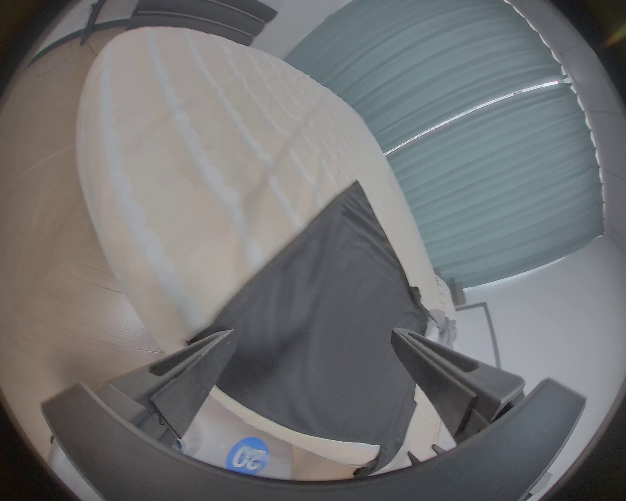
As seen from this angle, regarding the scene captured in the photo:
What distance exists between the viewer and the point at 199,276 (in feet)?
0.385

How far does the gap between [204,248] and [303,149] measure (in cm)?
23.7

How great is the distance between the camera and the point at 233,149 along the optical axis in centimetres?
16.5

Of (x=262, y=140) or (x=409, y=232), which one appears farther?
(x=409, y=232)

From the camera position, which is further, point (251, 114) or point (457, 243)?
point (457, 243)

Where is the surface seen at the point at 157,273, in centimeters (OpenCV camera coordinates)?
(-11.5, 1.6, 9.8)

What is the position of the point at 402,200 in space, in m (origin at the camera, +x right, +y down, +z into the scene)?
(0.551, -0.312, 0.941)

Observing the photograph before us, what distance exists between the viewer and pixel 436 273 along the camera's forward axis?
164.7cm

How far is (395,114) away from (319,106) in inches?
51.08

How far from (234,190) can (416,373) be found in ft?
0.646

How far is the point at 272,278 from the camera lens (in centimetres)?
16.1

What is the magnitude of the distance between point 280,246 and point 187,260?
0.309 ft

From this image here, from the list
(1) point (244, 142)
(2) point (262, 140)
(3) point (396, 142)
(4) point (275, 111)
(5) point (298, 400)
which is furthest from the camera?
(3) point (396, 142)

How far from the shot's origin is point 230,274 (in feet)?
0.446

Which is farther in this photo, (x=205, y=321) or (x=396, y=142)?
(x=396, y=142)

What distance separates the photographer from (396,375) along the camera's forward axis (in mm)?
301

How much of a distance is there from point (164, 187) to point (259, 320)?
0.463 ft

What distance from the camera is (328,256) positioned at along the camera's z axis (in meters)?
0.231

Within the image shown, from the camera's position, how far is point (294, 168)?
23.7 centimetres

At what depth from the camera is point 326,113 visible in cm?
43.9

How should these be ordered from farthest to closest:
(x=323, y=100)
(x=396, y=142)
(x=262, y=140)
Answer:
1. (x=396, y=142)
2. (x=323, y=100)
3. (x=262, y=140)

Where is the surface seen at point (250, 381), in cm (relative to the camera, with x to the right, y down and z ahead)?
(-5.4, 11.3, 11.9)
